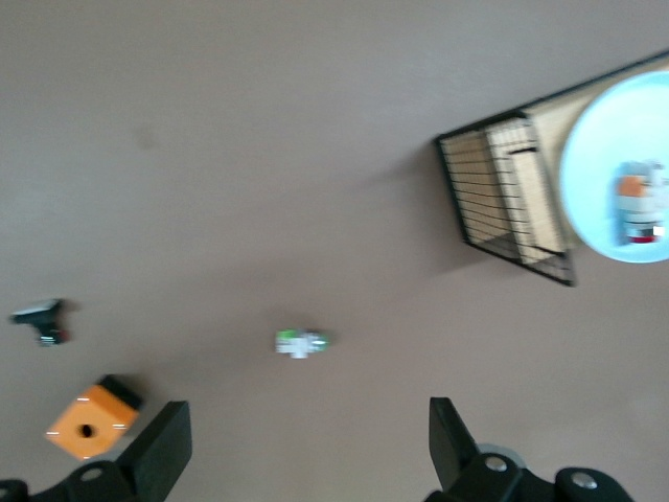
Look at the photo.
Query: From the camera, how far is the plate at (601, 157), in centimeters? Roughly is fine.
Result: The plate at (601, 157) sits about 40 cm away.
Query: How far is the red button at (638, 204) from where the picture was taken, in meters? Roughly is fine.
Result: The depth is 0.39 m.
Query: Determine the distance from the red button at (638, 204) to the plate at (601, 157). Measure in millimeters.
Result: Straight line: 58 mm.
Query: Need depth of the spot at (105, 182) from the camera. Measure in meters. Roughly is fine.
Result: 0.53 m or so.
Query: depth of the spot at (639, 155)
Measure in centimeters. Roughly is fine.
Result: Roughly 41 cm from the viewpoint.
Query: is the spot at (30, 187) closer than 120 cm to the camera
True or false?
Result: true
